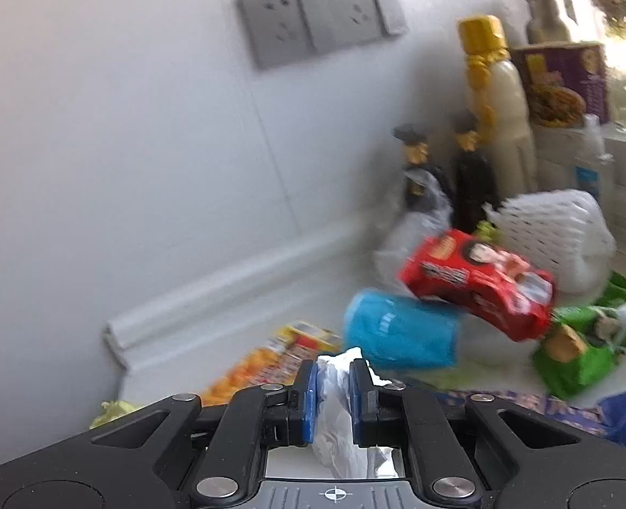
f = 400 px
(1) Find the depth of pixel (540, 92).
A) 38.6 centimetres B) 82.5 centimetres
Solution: A
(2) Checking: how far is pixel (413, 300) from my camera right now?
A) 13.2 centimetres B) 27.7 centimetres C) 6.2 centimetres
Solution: B
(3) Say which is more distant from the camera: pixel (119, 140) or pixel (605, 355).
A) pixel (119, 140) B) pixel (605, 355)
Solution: A
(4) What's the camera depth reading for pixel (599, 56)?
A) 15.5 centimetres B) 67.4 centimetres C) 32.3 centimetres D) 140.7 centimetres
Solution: C
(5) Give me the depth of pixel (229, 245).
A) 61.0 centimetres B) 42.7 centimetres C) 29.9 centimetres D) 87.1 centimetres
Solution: B
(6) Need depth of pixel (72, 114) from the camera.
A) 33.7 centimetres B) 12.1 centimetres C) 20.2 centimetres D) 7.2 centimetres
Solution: A
